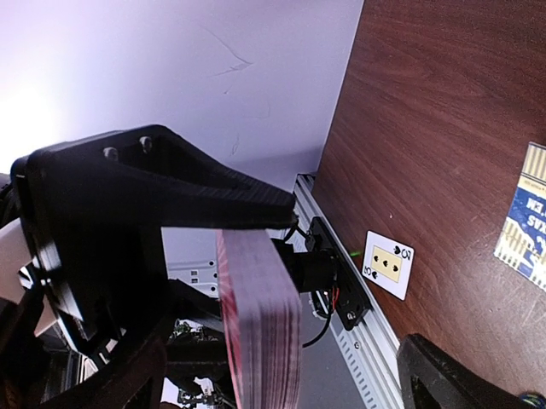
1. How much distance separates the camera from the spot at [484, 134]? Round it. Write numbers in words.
eight inches
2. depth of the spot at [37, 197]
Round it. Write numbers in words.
three inches
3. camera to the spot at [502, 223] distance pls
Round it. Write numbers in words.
seven inches
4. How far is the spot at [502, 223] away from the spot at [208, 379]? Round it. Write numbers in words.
one hundred thirteen inches
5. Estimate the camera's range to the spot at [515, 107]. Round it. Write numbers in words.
seven inches
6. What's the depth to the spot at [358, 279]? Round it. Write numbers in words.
fifteen inches
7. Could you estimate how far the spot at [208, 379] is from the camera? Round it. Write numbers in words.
ninety-three inches
